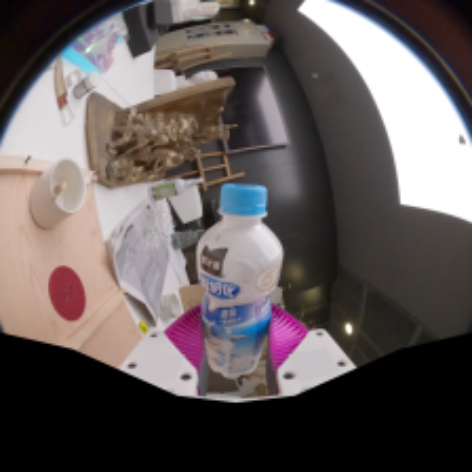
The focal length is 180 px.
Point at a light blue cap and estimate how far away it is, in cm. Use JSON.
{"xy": [237, 199], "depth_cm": 9.6}
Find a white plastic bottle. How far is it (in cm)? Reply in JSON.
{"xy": [239, 260], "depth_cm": 9.4}
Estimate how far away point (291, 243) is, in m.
2.652
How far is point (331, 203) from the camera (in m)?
2.566
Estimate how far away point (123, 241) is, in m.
0.410
